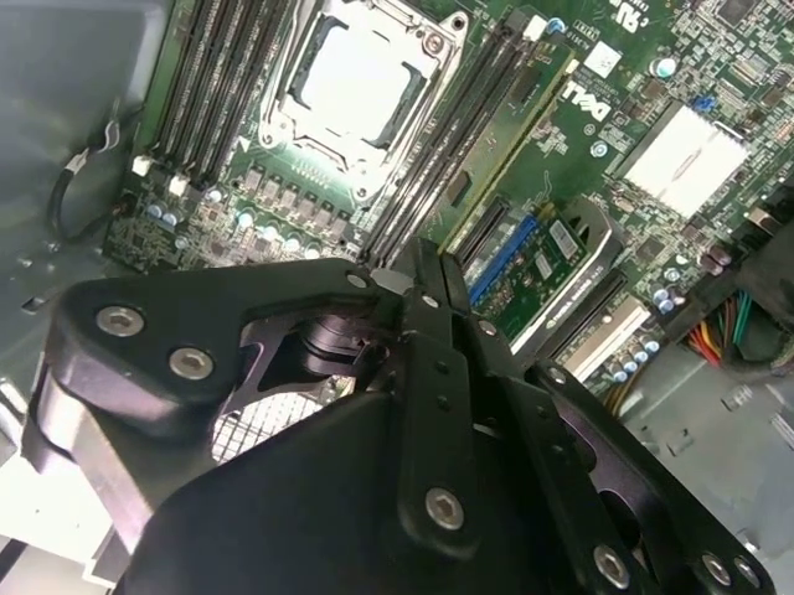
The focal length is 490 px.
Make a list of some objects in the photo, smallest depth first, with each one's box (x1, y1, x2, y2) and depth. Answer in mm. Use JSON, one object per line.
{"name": "black cable", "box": [47, 166, 110, 245], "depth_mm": 219}
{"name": "green expansion card", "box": [475, 218, 587, 340], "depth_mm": 225}
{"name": "black cable", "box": [721, 340, 794, 384], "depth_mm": 238}
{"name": "green computer motherboard", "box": [104, 0, 794, 389], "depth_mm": 250}
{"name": "colored wire bundle", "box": [689, 291, 752, 367], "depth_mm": 263}

